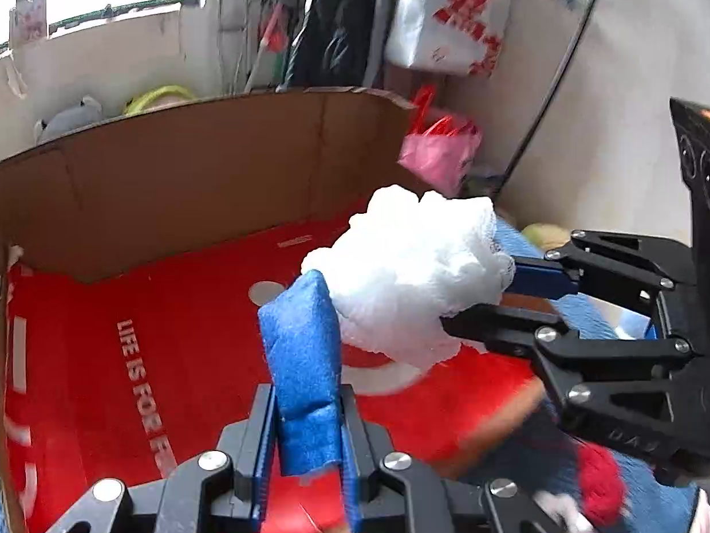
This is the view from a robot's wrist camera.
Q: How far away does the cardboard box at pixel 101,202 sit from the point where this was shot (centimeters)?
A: about 22.5cm
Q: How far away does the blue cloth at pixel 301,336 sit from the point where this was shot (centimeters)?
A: about 12.2cm
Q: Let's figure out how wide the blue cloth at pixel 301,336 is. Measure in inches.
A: about 0.9in
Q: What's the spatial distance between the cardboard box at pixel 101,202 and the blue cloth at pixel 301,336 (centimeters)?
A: about 20.4cm
